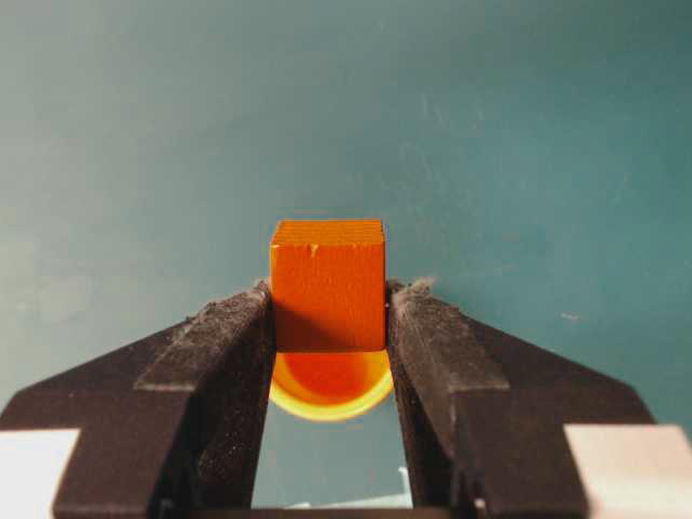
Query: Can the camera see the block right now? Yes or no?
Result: Yes
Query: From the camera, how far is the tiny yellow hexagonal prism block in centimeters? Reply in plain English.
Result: I can't find the tiny yellow hexagonal prism block in this picture.
